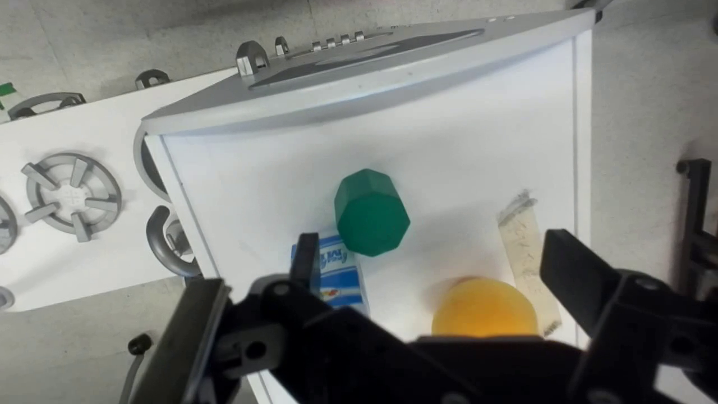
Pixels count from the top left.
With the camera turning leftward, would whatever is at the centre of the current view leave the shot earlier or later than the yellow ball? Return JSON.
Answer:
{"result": "later"}
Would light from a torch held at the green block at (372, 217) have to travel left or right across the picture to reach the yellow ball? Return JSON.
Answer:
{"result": "right"}
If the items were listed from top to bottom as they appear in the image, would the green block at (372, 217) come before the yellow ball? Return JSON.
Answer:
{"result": "yes"}
